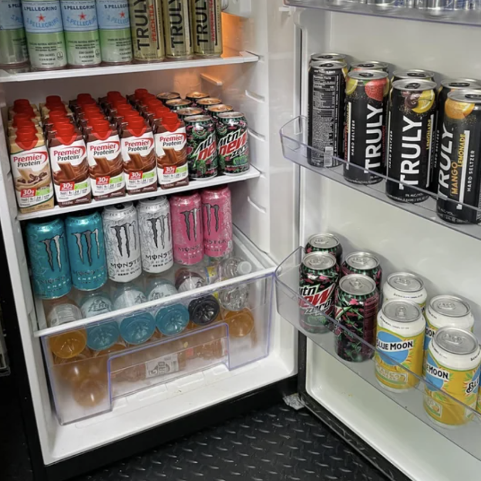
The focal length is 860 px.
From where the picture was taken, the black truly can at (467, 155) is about 110 cm away.
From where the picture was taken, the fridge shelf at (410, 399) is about 125 cm away.
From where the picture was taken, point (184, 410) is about 151 cm away.
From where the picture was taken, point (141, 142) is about 141 cm away.
